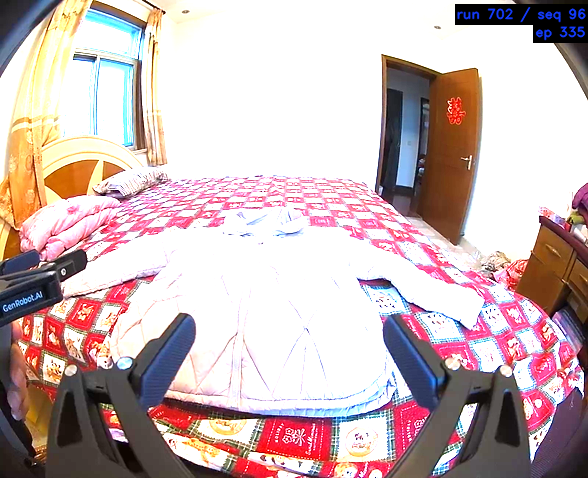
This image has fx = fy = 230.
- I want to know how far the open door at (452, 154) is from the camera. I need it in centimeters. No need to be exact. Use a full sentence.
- In this image, the depth of the open door at (452, 154) is roughly 185cm.
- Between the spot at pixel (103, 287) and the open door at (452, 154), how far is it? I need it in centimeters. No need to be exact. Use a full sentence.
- Measured point to point, the open door at (452, 154) and the spot at pixel (103, 287) are 297cm apart.
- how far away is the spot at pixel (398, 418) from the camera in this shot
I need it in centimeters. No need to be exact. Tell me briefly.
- The spot at pixel (398, 418) is at a depth of 23cm.
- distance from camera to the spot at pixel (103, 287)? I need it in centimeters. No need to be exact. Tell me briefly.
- The depth of the spot at pixel (103, 287) is 44cm.
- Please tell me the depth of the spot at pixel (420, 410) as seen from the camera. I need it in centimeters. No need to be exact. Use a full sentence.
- From where the picture was taken, the spot at pixel (420, 410) is about 23cm away.
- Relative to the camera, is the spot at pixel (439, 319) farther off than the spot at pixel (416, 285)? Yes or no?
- no
